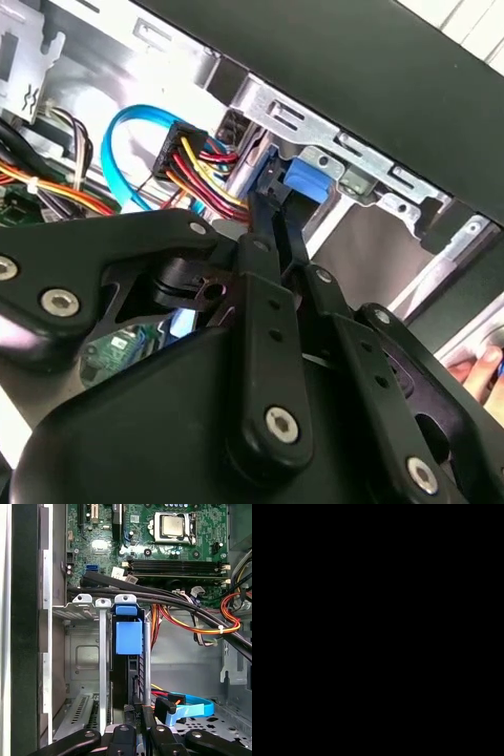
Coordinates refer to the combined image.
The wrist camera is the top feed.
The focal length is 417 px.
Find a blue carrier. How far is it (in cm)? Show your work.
Location: (302, 189)
Edges: (288, 169), (328, 192)
Size in the image = √((328 − 288)² + (192 − 169)²) = 46 px
Physical size ≈ 1.7 cm
Distance = focal length × physical size ÷ size in the image = 417 × 1.7 ÷ 46 = 15.4 cm
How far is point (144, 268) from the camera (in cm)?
10.1
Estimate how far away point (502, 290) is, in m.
0.153
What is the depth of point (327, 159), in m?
0.150
